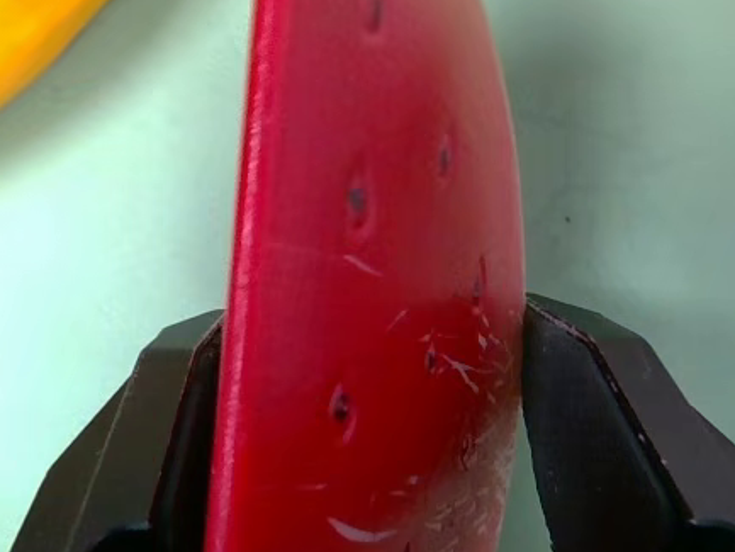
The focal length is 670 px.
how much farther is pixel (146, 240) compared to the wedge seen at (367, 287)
55 millimetres.

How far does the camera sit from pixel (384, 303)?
65 millimetres.

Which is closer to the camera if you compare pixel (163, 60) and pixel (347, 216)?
Pixel (347, 216).

